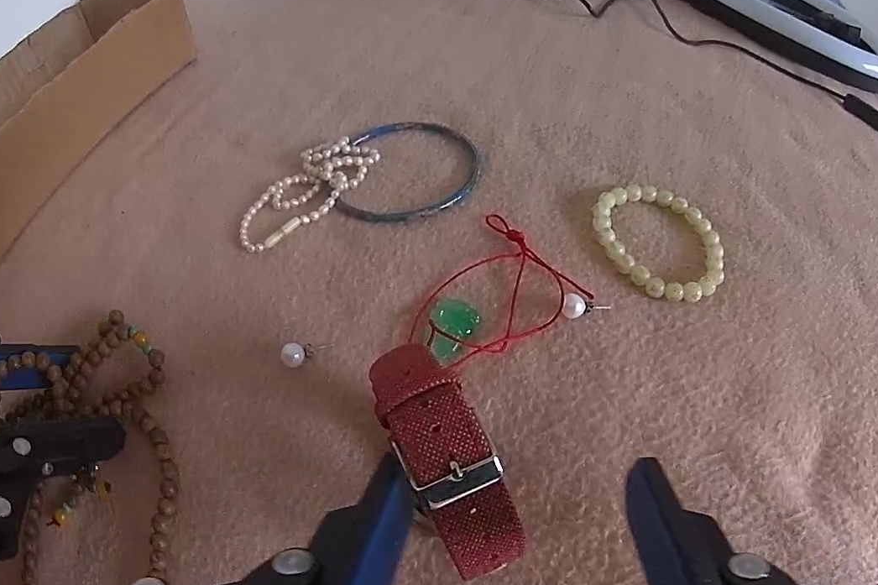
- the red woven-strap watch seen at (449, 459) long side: 6.1 cm.
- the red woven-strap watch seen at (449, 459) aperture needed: 1.9 cm.
